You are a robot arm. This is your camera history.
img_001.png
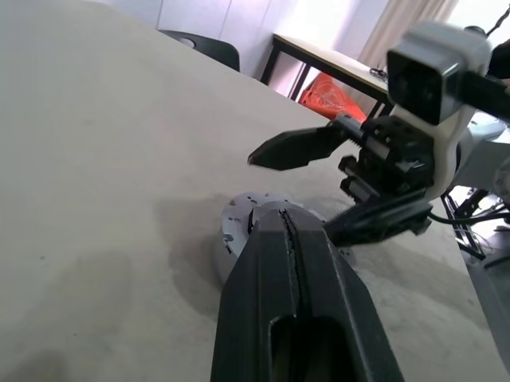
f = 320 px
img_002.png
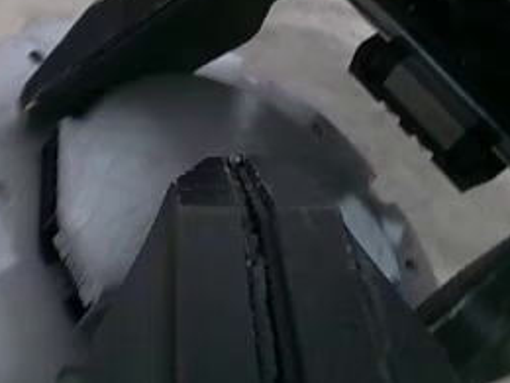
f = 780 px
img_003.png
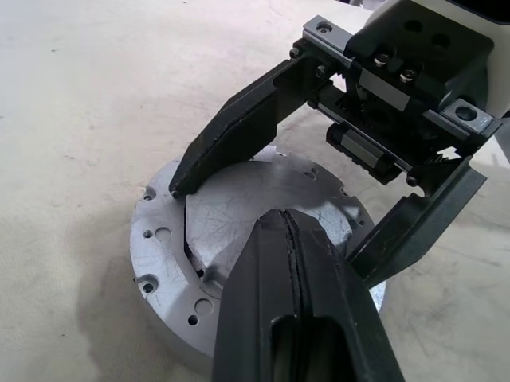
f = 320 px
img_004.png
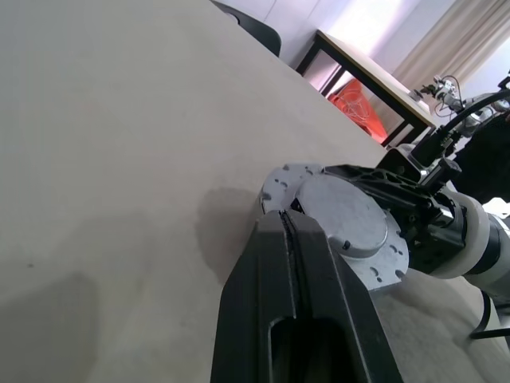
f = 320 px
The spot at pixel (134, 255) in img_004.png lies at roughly 0.142 m from the camera.
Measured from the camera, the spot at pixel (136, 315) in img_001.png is 0.141 m away.
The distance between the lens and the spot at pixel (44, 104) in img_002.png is 0.117 m.
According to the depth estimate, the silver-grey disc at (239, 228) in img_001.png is 0.169 m from the camera.
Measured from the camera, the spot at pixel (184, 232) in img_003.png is 0.114 m away.
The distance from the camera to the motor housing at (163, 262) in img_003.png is 0.107 m.
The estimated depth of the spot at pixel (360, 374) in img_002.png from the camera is 0.063 m.
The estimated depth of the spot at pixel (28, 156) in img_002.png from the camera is 0.115 m.
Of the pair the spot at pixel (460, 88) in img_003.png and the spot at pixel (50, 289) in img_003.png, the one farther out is the spot at pixel (50, 289) in img_003.png.
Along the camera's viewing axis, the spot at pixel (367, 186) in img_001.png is 0.220 m out.
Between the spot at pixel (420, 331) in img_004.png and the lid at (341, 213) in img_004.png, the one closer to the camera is the lid at (341, 213) in img_004.png.
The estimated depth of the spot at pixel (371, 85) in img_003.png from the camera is 0.106 m.
